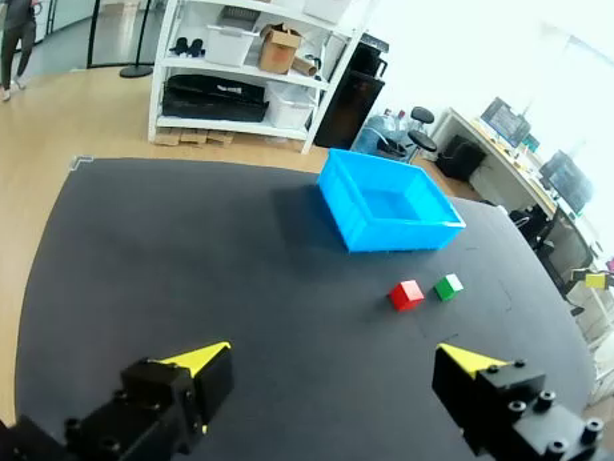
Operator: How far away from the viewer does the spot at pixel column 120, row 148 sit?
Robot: 1412 millimeters.
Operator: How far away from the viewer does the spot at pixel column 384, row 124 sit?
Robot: 2155 millimeters.
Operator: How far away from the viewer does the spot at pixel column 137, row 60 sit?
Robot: 2096 millimeters.
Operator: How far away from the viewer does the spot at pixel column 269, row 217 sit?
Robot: 395 millimeters.
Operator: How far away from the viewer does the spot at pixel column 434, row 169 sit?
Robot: 2789 millimeters.
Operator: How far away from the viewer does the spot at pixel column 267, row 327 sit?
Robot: 280 millimeters.
